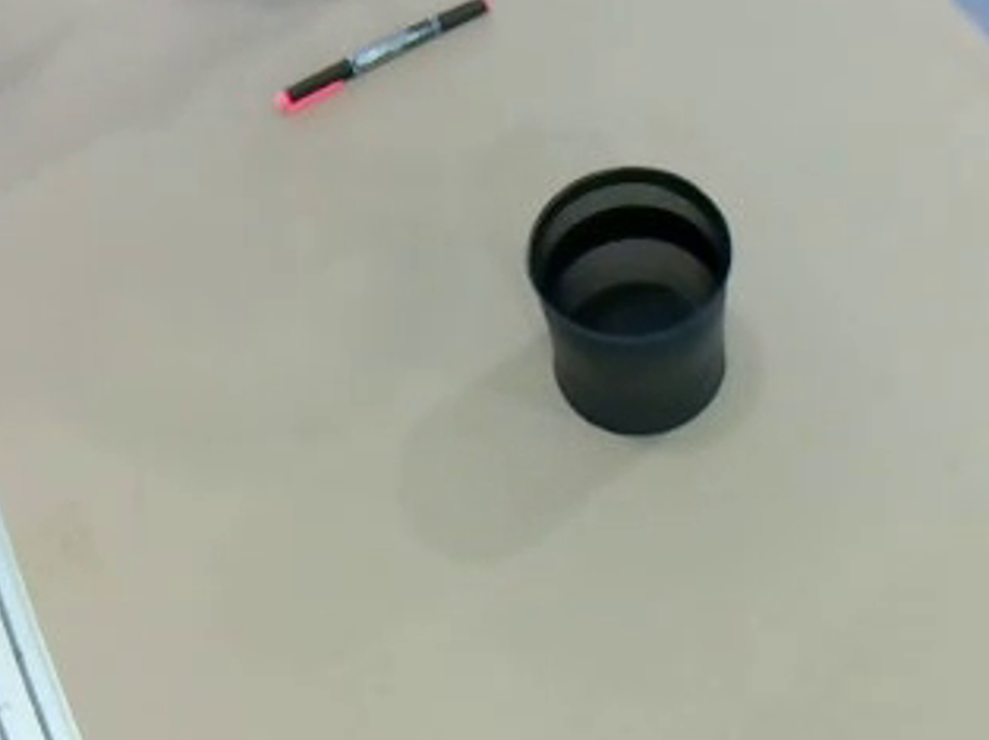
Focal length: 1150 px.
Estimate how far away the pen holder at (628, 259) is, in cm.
52.3
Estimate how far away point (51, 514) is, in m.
0.541
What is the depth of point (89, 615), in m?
0.520
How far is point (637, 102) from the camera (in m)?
0.600
